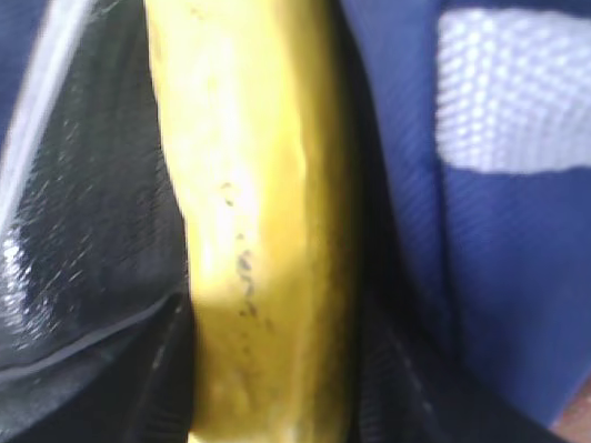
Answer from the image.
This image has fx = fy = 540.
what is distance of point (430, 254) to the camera roughly 8.7 cm
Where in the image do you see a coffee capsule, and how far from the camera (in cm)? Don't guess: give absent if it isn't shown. absent
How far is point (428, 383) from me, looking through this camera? roughly 8.2 cm
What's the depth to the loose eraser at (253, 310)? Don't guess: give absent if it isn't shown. absent
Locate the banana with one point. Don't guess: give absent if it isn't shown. (256, 221)
